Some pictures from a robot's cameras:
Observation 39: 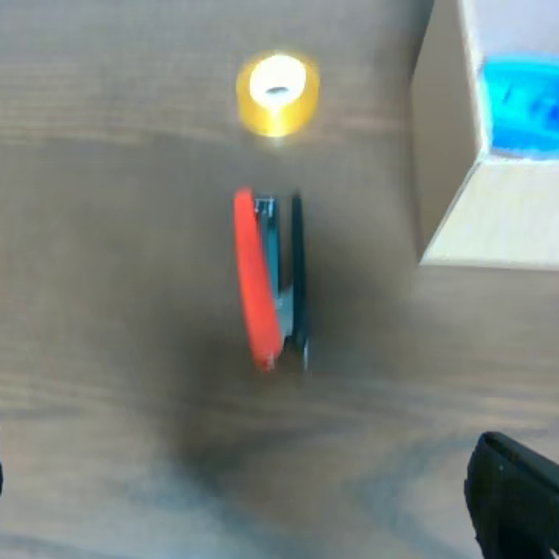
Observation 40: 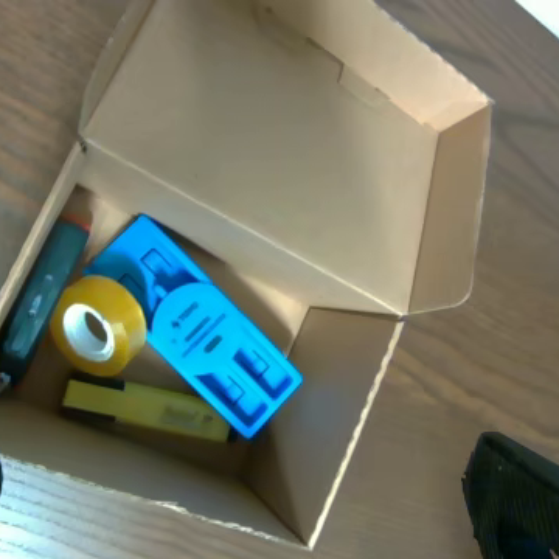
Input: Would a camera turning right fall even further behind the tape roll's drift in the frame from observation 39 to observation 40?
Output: yes
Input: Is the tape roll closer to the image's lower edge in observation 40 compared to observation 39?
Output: yes
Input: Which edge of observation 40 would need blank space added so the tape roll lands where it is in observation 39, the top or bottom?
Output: bottom
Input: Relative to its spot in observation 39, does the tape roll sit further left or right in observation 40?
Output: left
